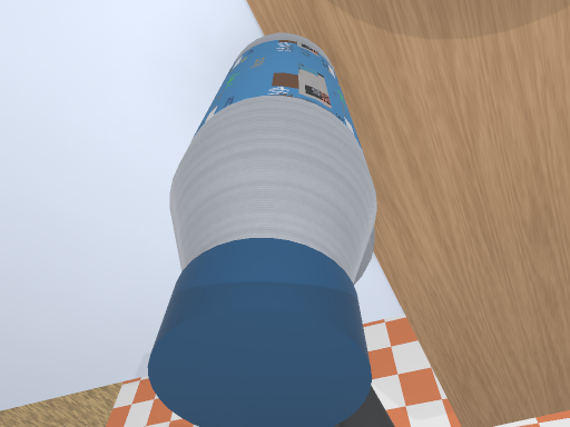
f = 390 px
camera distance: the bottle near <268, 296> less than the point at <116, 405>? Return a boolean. True
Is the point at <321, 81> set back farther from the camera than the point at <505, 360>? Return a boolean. False
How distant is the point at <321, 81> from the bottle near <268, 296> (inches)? I'd say 3.0 in.
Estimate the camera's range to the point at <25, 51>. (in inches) 6.2 in, roughly.
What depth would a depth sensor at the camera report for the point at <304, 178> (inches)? Estimated at 2.6 in.
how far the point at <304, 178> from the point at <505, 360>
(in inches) Roughly 10.4 in in a straight line.
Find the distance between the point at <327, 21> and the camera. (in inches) 5.8 in, roughly.
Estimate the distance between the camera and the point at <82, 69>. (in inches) Estimated at 6.3 in.
